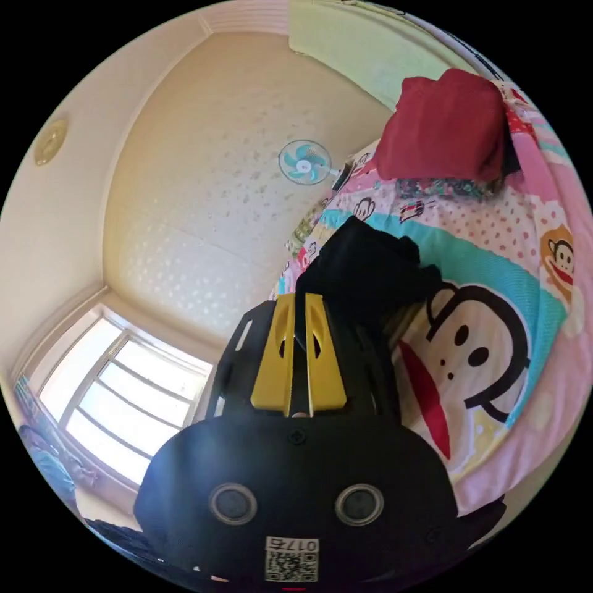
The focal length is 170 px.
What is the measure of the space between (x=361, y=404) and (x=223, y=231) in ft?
5.129

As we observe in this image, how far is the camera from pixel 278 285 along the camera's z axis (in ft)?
4.763

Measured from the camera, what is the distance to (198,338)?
1.964 meters

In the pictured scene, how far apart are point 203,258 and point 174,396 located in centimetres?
148.0

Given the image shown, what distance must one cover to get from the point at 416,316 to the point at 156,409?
2.135 m

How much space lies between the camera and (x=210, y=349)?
1956 mm

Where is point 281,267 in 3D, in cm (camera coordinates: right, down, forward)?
(-11.0, -30.3, 152.0)

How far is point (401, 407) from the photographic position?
0.180m

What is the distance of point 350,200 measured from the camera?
0.690 m

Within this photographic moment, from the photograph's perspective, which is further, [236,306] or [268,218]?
[236,306]

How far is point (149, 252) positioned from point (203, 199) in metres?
0.859

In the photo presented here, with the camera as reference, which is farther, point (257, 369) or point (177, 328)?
point (177, 328)

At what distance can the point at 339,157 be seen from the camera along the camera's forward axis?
974mm

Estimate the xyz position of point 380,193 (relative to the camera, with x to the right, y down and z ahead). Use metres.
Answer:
(0.270, -0.335, 0.441)

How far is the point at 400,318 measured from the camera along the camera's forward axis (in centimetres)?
25.0

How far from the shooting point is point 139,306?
1.737m

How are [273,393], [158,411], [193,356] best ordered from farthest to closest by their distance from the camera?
[193,356] → [158,411] → [273,393]

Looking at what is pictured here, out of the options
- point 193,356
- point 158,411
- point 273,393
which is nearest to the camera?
point 273,393

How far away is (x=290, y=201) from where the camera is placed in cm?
122.2

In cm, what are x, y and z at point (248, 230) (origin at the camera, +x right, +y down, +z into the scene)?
(-37.5, -58.6, 134.5)

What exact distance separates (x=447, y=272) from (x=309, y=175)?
1.102 m

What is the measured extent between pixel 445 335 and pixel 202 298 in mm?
1923

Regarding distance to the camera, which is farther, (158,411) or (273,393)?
(158,411)
